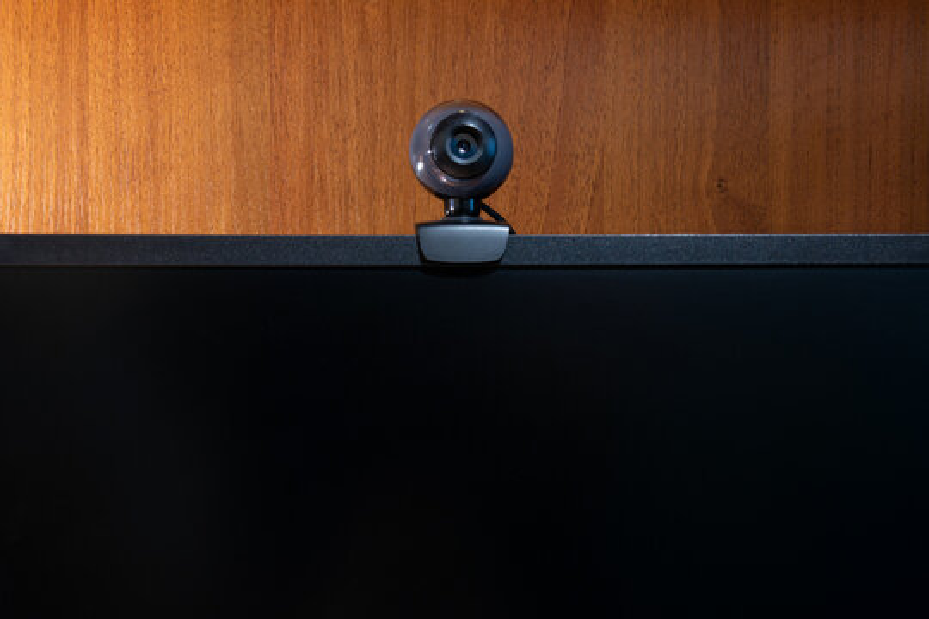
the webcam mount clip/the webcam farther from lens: webcam
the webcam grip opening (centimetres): 4.0
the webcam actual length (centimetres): 7.8
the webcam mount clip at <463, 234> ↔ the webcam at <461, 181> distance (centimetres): 5.5
